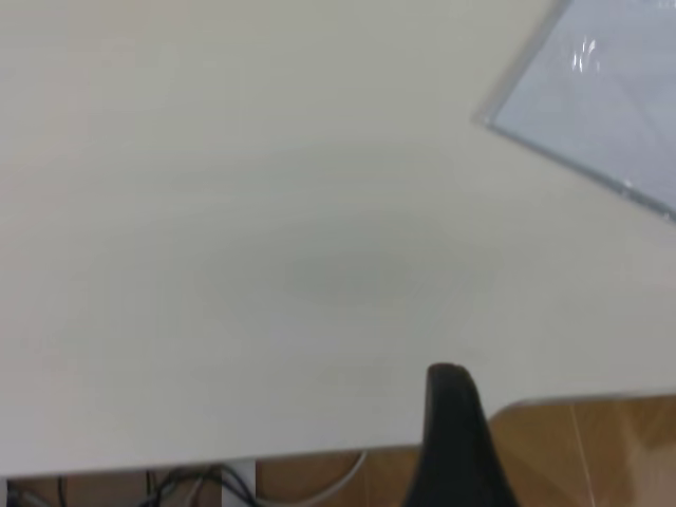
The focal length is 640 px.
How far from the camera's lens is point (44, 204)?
52.6cm

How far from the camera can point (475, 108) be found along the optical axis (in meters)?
0.556

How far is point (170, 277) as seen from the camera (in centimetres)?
50.0

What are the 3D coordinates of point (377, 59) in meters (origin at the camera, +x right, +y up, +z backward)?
(0.029, 0.179, -0.576)

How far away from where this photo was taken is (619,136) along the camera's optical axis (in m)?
0.542

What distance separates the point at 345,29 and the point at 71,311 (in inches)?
13.28

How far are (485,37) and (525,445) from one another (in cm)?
93.0

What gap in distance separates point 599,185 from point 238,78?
0.318 meters

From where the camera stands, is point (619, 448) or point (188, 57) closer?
point (188, 57)

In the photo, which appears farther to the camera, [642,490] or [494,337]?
[642,490]

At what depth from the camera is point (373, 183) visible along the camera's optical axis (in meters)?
0.530

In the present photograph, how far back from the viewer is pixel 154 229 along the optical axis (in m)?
0.516

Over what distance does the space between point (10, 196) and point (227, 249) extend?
185 mm

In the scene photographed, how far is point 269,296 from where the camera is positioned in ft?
1.620

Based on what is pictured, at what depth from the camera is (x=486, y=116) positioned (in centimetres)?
55.3

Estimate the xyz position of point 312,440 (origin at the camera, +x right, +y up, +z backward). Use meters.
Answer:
(-0.023, -0.125, -0.451)

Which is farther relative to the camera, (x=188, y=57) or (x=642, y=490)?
(x=642, y=490)
